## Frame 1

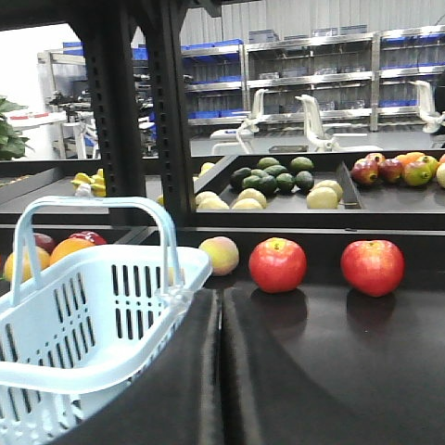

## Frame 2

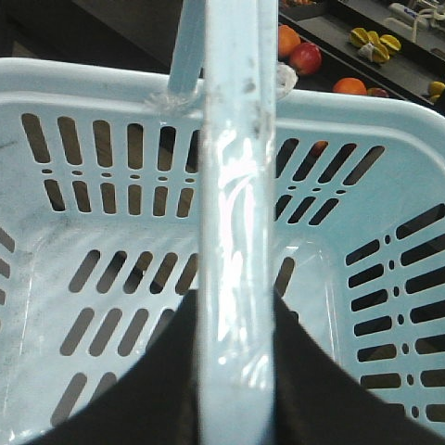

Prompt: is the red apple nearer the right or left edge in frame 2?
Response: Right

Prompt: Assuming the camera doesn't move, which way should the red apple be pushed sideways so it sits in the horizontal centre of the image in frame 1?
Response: Left

